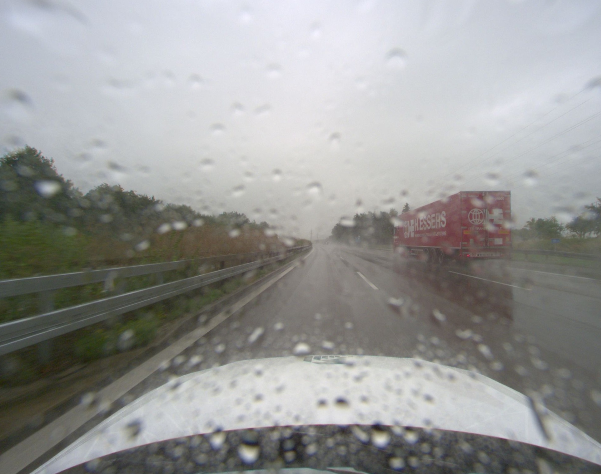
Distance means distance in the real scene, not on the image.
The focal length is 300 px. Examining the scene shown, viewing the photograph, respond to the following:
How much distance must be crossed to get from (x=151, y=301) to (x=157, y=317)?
1.57 metres

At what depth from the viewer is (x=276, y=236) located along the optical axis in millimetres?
25307

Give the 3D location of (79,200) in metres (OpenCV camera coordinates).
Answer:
(-26.33, -4.31, 38.71)

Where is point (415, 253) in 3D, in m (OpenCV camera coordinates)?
(9.61, 1.32, 24.37)

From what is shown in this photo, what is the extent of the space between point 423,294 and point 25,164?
141 ft

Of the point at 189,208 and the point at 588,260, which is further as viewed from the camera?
the point at 189,208

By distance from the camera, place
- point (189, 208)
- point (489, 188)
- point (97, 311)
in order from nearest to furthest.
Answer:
1. point (97, 311)
2. point (489, 188)
3. point (189, 208)

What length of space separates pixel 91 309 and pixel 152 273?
2.30 meters

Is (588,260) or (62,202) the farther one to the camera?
(62,202)

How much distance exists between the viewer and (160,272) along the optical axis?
6963 millimetres

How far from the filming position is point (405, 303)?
710cm

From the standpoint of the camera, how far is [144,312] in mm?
6321

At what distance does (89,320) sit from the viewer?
4.49 metres

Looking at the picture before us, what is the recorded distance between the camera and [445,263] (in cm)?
1438

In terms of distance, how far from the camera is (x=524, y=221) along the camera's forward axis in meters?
13.5

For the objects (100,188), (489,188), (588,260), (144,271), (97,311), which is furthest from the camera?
(100,188)

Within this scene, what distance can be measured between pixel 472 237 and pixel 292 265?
11.6m

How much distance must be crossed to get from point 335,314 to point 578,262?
57.0 feet

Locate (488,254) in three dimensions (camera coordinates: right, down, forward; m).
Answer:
(8.98, 0.85, 13.78)

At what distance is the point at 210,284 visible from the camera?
9017 mm

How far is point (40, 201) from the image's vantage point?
33866 millimetres

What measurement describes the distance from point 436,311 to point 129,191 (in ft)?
166

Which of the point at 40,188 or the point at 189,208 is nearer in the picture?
the point at 40,188
